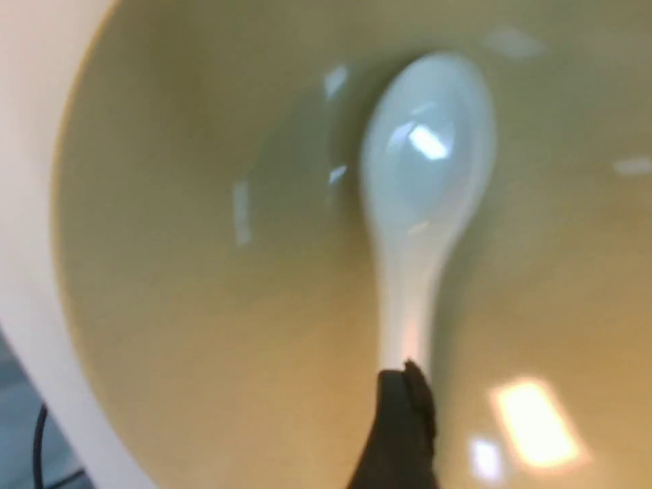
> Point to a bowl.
(x=557, y=305)
